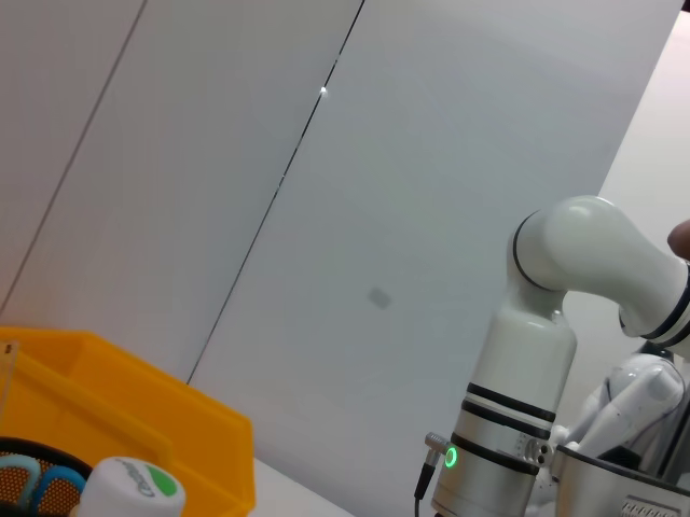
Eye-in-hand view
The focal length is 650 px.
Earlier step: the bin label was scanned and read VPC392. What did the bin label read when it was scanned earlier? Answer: The bin label read VPC392.
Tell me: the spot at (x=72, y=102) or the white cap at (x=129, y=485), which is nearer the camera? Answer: The white cap at (x=129, y=485).
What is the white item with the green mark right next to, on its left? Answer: A black mesh holder
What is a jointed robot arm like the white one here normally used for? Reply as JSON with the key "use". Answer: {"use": "moving and handling objects automatically"}
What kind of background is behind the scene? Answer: Plain pale wall panels
